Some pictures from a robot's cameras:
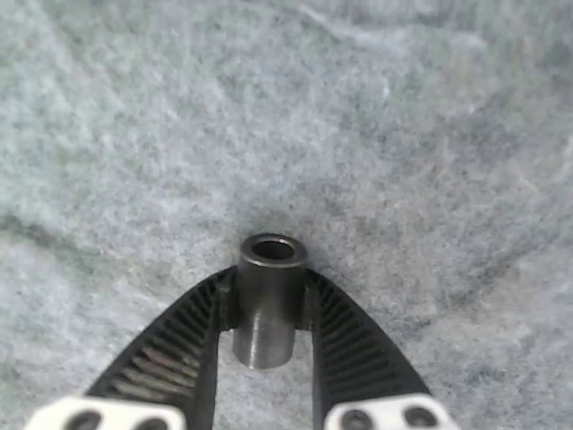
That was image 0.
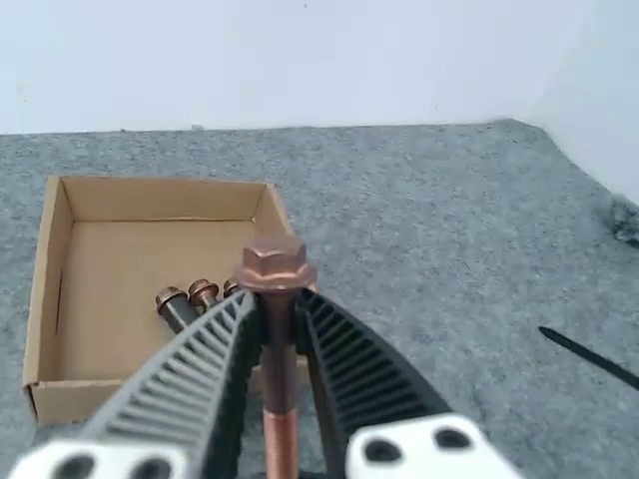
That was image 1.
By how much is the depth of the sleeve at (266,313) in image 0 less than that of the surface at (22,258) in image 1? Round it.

18cm

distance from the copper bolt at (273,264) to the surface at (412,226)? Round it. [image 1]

34cm

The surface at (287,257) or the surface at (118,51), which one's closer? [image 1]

the surface at (287,257)

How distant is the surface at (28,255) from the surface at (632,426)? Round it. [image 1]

42cm

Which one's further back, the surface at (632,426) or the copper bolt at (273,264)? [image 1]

the surface at (632,426)

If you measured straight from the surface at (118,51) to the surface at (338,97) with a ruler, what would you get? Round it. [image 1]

24cm

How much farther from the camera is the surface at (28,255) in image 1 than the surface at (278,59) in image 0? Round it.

20cm

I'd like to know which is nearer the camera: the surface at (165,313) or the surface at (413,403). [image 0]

the surface at (413,403)

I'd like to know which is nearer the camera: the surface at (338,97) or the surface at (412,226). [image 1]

the surface at (412,226)

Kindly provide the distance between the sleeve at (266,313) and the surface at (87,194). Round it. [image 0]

6cm

